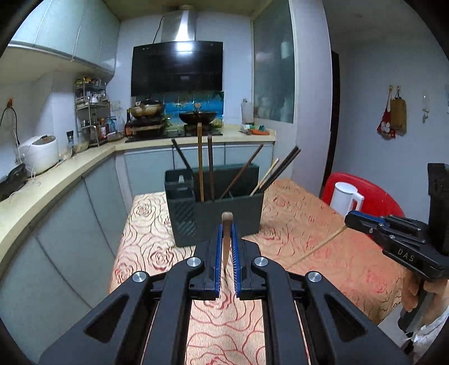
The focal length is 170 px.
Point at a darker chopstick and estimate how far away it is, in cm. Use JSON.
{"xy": [211, 162], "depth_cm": 28.2}
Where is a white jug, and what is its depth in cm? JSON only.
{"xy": [345, 195], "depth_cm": 70.0}
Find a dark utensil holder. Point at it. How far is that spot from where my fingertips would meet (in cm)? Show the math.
Where the fingertips would meet: pixel (223, 231), depth ≈ 13.1 cm
Dark utensil holder: pixel (195, 219), depth ≈ 35.3 cm
Forward = object depth − fingertip depth = 35.3 − 13.1 = 22.2 cm
Right of the fingertips ≈ -5.9 cm
Down from the fingertips ≈ 3.5 cm
Distance = √(forward² + right² + down²) = √(22.2² + (-5.9)² + 3.5²) = 23.2 cm
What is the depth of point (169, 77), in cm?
126.4
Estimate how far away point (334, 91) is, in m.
1.701
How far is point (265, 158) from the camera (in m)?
1.304
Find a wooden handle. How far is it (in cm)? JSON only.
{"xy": [253, 193], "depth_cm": 40.3}
